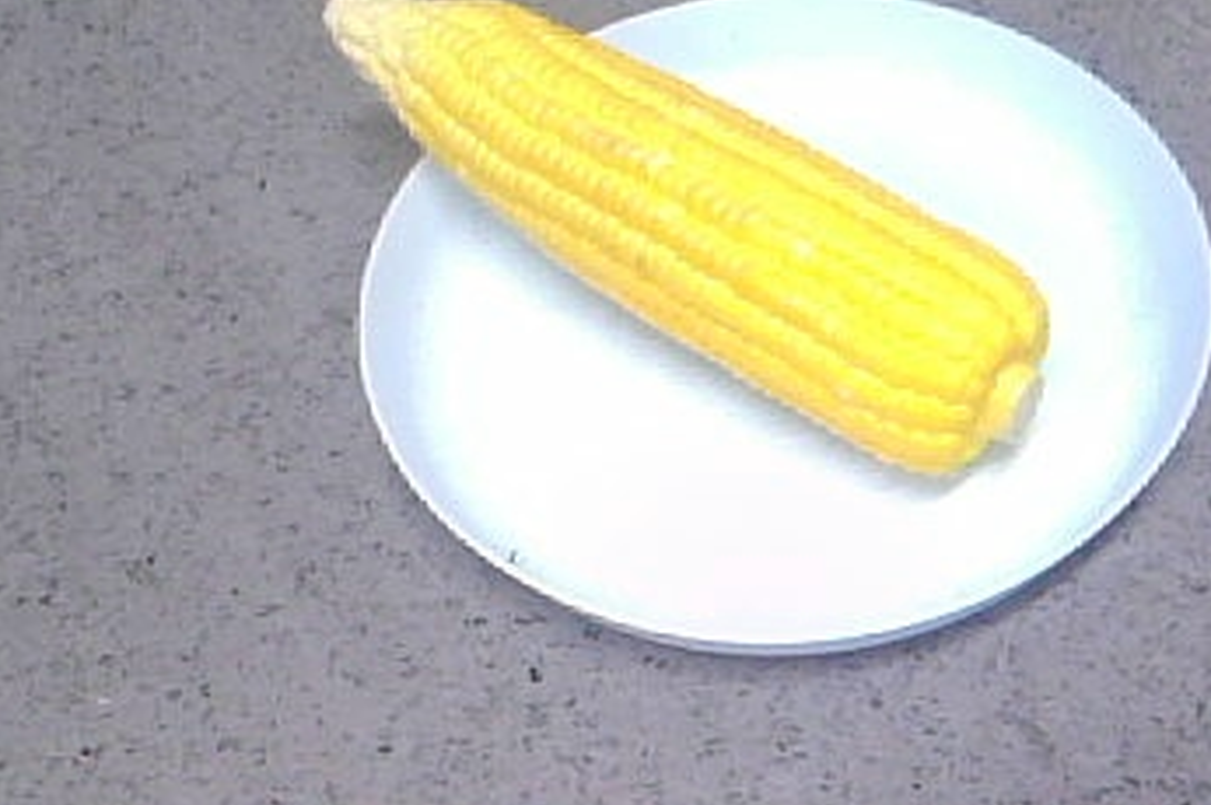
Query: Please tell me the depth of the plate located at (624,477) as seen from the camera. In inches, please. Round it.
Result: approximately 14in
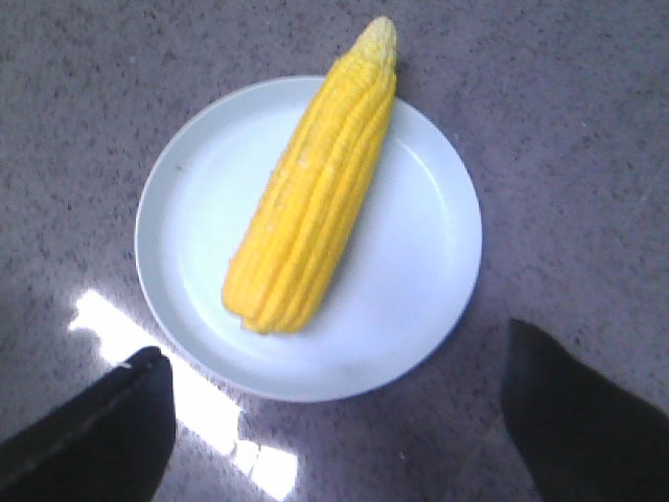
Query: Please tell me the depth of the corn located at (282,267) as seen from the camera. In inches, please. Round it.
Result: approximately 9in
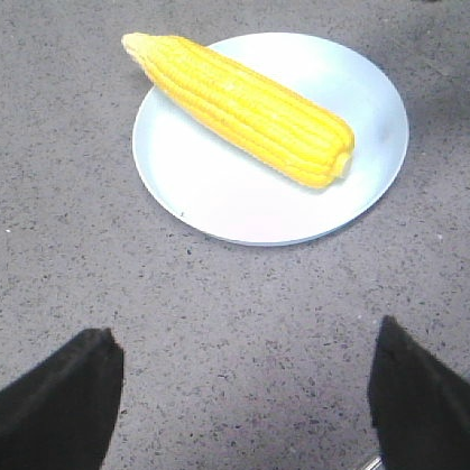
Query: Please tell me the depth of the plate located at (206,182) as seen from the camera. In inches, please. Round it.
Result: approximately 14in
